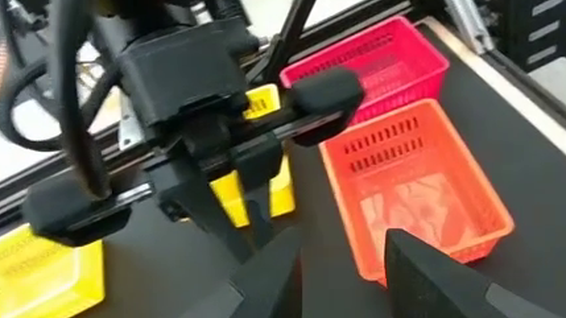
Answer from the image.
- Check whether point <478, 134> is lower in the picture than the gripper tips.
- No.
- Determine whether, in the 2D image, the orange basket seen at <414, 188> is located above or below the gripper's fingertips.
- Above.
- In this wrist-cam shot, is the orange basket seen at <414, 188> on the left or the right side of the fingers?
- Right.
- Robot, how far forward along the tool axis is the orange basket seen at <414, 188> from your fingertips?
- 27.6 cm.
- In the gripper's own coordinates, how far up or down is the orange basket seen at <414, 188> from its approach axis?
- Down by 9.6 cm.
